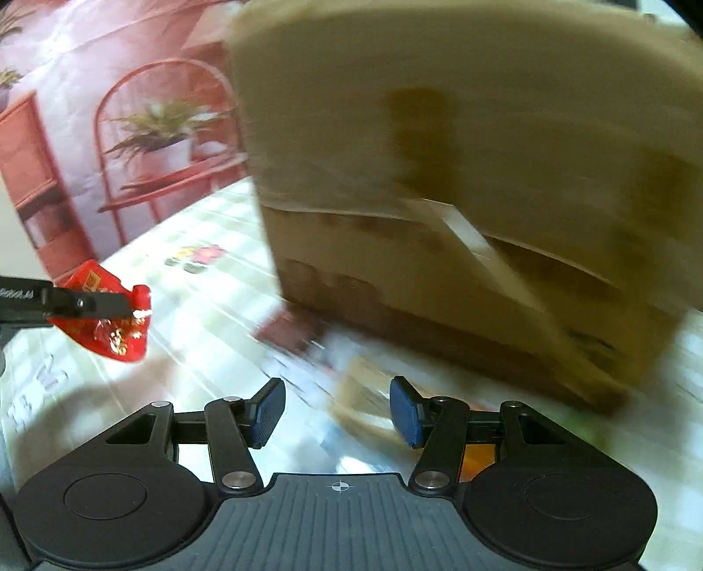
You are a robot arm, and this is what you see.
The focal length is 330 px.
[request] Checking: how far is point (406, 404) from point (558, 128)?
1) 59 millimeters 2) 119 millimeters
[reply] 2
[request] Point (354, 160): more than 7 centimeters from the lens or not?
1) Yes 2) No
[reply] 1
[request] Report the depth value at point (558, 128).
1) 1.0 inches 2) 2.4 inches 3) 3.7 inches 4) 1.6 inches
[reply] 3
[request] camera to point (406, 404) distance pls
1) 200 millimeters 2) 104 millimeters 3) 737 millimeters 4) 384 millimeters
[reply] 2
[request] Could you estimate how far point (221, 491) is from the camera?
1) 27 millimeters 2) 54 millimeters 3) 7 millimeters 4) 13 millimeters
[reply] 2
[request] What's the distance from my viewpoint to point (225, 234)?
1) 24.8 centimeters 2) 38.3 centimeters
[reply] 2
